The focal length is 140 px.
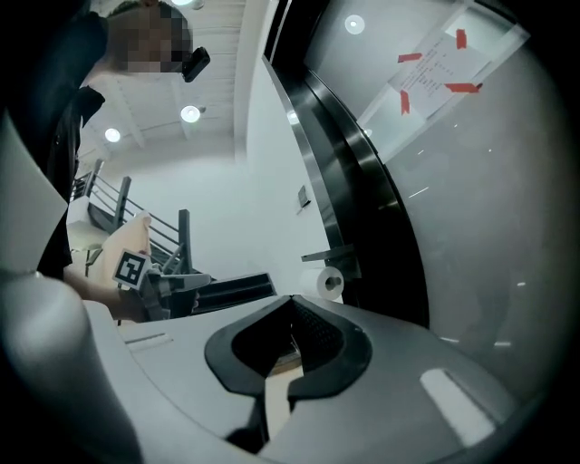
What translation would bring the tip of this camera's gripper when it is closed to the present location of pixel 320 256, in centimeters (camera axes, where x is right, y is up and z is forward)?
(8.1, -2.2, 23.7)

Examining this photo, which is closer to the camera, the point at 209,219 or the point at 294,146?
the point at 294,146

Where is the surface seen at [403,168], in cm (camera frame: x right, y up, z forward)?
(37.2, 19.8, 35.6)

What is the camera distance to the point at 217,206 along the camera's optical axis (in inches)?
136.05

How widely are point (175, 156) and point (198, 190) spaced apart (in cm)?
182.2

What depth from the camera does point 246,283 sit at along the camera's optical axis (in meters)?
2.03

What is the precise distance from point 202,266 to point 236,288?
170.3 centimetres

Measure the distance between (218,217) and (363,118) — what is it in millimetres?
3700

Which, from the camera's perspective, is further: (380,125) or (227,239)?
(227,239)

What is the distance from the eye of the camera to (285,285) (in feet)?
4.12

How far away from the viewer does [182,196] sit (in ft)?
10.71

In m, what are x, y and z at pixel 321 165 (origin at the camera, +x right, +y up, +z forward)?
(0.105, 0.220, 0.451)

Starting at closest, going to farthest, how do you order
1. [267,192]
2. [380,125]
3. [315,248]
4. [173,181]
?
[380,125], [315,248], [267,192], [173,181]

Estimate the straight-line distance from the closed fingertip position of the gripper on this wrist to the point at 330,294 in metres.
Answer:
0.28

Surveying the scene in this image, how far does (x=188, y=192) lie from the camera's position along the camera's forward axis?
3333 millimetres

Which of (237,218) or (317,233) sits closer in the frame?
(317,233)

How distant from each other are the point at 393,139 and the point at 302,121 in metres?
0.38

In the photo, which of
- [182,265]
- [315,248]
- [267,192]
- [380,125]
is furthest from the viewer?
[182,265]

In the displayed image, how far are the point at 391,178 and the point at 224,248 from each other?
3547mm

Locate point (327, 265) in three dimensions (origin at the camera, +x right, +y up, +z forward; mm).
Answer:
(128, -132, 467)

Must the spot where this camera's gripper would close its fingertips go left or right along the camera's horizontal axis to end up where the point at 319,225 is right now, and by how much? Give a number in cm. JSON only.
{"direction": "right", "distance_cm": 12.9}

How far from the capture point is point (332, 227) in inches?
16.76

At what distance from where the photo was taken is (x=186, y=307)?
0.763 ft

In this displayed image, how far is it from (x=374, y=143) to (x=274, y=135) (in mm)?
869

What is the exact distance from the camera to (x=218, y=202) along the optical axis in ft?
11.44

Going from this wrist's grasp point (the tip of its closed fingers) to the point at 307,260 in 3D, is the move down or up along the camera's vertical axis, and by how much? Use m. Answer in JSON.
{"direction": "down", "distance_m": 0.047}

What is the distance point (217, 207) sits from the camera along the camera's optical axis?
344.2 cm
